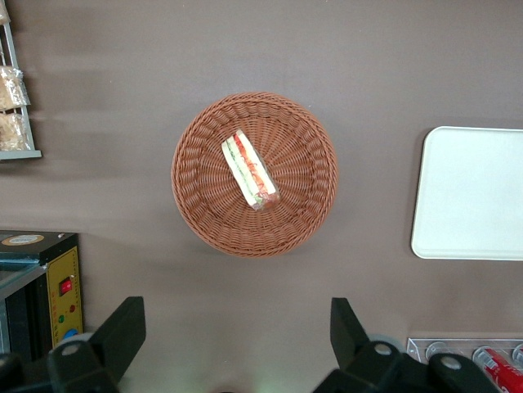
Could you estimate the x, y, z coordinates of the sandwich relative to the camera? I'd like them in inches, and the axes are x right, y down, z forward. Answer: (-0.9, -1.8, 20.1)
